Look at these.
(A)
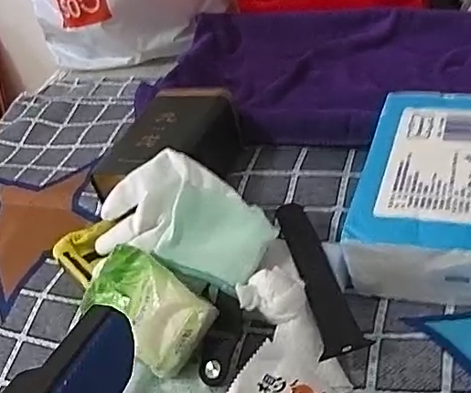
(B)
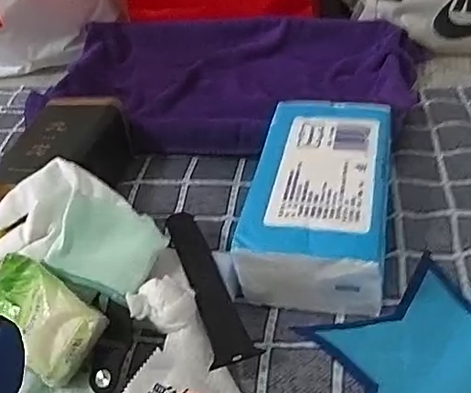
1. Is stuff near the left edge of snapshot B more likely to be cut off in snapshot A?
No
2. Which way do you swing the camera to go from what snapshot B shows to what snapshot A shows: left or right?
Left
